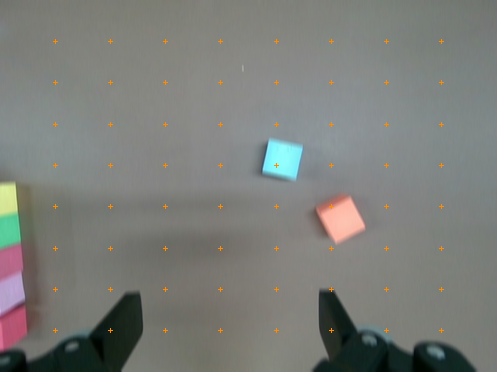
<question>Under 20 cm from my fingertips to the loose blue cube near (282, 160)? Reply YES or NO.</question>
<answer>NO</answer>
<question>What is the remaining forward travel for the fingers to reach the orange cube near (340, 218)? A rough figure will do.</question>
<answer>37 cm</answer>
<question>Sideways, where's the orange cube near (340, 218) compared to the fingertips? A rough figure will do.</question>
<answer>18 cm to the right</answer>
